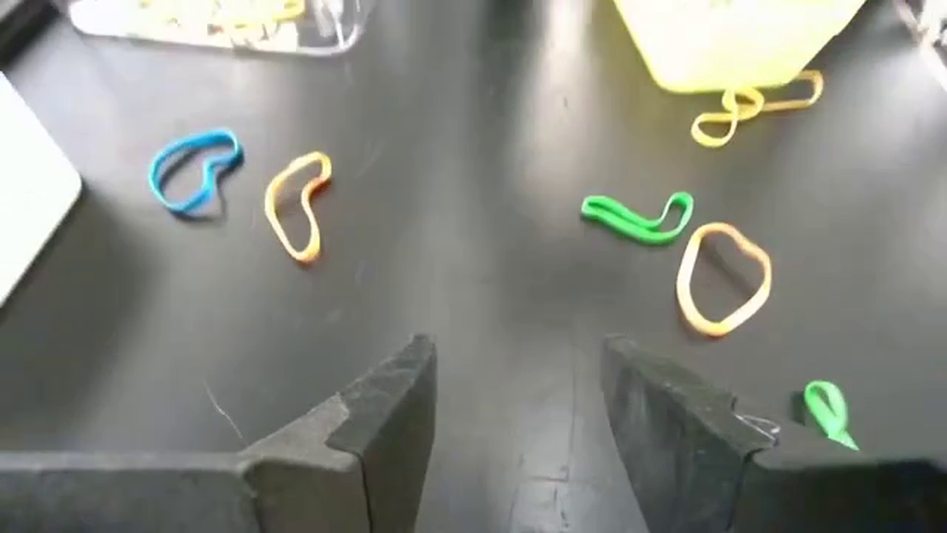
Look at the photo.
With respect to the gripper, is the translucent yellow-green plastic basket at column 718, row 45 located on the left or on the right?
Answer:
right
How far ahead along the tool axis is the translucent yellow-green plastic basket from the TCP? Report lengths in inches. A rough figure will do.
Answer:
approx. 10 in
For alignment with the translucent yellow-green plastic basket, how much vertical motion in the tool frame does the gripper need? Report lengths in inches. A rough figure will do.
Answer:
3 in up
